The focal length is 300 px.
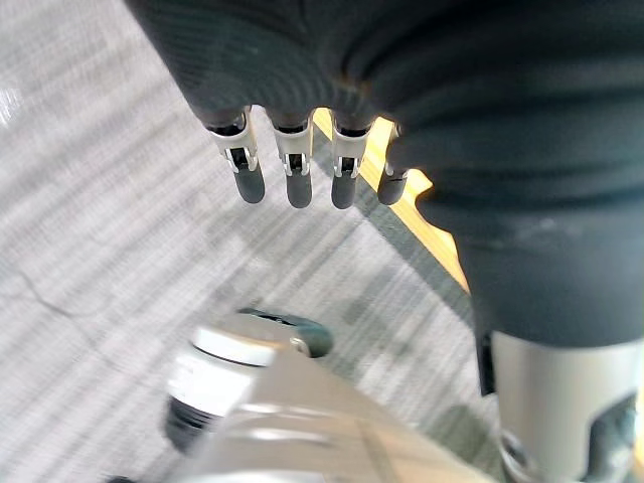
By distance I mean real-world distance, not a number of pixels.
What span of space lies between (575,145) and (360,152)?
11.2 centimetres

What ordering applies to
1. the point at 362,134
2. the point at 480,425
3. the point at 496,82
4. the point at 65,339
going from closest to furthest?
the point at 496,82
the point at 362,134
the point at 65,339
the point at 480,425

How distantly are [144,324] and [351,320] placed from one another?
339 mm

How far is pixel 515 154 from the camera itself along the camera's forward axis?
4.6cm

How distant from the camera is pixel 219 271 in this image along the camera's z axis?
51.3 centimetres

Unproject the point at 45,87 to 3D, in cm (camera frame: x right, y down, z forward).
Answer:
(-46.1, -26.5, 48.8)

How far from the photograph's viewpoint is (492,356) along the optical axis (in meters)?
0.06

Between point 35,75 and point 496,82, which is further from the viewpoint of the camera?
point 35,75

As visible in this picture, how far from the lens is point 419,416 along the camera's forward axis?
55.1 cm

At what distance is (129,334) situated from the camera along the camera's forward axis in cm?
47.1

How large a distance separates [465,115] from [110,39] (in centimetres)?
71.3

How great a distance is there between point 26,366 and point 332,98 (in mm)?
604

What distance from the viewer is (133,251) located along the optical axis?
0.49 metres

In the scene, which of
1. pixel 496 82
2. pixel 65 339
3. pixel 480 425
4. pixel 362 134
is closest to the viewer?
pixel 496 82

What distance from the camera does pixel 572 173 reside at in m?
0.04

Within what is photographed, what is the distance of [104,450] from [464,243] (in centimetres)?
60.1

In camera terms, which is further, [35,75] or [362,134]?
[35,75]

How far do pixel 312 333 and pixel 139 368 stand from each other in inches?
10.71

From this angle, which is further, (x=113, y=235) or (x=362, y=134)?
(x=113, y=235)

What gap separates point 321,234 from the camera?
0.56 m

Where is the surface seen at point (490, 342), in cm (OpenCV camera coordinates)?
(3.4, 1.9, 6.3)

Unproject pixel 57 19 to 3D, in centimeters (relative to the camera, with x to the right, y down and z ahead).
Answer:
(-46.3, -39.2, 50.6)

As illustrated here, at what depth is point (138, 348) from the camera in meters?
0.47
